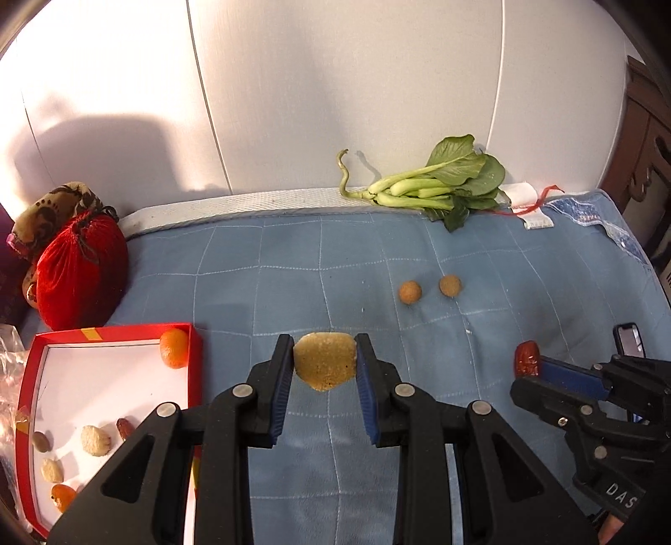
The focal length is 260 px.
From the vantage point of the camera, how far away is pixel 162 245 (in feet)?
0.970

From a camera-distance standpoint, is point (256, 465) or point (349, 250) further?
point (349, 250)

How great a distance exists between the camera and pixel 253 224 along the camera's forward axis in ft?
1.010

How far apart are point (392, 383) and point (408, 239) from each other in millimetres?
229

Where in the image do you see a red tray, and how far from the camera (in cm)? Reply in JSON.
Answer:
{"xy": [193, 356], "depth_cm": 18.8}

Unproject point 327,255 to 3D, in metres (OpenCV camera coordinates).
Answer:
(0.005, -0.021, 0.271)

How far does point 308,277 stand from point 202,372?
0.135 m

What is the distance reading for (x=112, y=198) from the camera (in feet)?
1.085

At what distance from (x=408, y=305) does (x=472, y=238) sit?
13.5 cm

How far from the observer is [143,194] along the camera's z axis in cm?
34.0

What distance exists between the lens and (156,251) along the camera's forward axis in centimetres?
29.0

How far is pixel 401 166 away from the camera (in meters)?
0.335

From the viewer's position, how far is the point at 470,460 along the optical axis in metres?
0.049

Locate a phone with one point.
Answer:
[628,338]

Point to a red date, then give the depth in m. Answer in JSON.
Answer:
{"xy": [125, 428], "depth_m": 0.137}

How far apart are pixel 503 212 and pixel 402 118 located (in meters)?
0.199

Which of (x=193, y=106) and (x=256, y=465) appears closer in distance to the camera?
(x=256, y=465)

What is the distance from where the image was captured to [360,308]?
0.232m

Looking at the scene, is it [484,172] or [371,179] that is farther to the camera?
[371,179]

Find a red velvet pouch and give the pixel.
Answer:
[81,268]

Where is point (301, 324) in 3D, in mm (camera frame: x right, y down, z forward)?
(-18, 43, 223)
